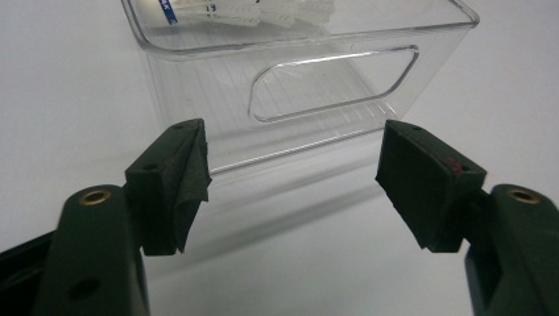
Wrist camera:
<question>Measured from the camera, is point (x=189, y=79) farther than the handle cut-out at (x=334, y=82)?</question>
<answer>nope</answer>
<question>How far away does point (x=252, y=28) sit from the point where this was shot?</question>
<answer>0.237 m</answer>
<question>camera to point (x=169, y=184) longer than camera to point (x=21, y=44)?</question>
<answer>nope</answer>
<question>depth of point (x=542, y=235)</question>
<answer>0.060 m</answer>
